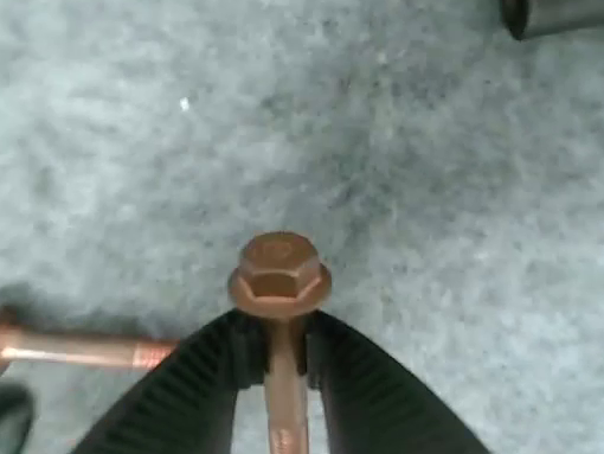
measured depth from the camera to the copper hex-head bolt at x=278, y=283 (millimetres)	107
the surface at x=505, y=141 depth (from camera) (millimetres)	126
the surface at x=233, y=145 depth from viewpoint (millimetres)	129
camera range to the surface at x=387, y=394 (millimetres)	93
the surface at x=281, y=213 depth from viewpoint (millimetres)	138
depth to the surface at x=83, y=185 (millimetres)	136
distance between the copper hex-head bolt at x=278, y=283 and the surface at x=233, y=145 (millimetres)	40
